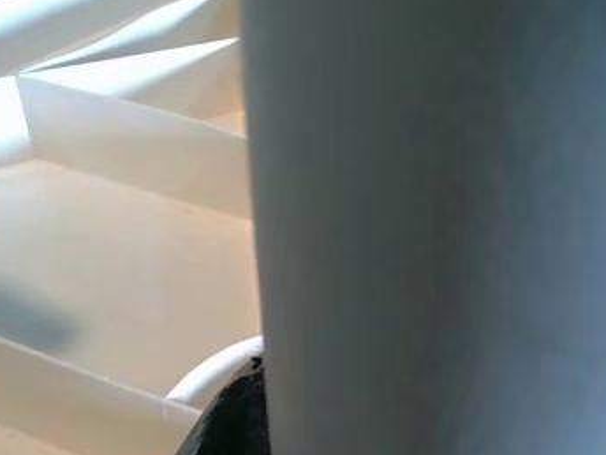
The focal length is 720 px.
1. Report the depth value at pixel (x=420, y=277). Use cm.
5 centimeters
2. how far away is pixel (x=418, y=242) from the camera in this shot
Use cm.
5 centimeters
3. How far is pixel (x=571, y=351) from where the picture was taken in cm?
5 centimeters
4. Find out if pixel (x=509, y=175) is farther than 8 centimeters from the camera
Reply YES or NO.
NO
5. How far does the camera sit from pixel (x=360, y=175) in cm?
5 centimeters
6. i need the depth for pixel (x=539, y=29)
Use cm.
4 centimeters
